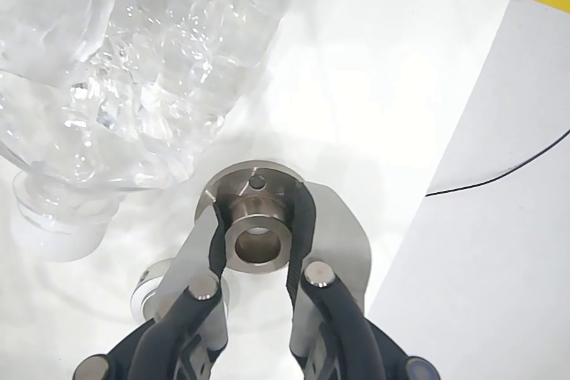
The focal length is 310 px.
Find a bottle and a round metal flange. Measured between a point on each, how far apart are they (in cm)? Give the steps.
Bottle: pixel (111, 126), depth ≈ 8.4 cm
Round metal flange: pixel (252, 193), depth ≈ 12.5 cm
Offset in the image plane ≈ 4.1 cm
Depth offset = 12.5 - 8.4 = 4.1 cm
Distance = √(offset in the image plane² + depth offset²) = √(4.1² + 4.1²) = 5.8 cm
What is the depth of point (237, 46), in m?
0.093
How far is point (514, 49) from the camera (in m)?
0.620
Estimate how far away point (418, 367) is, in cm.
7.1
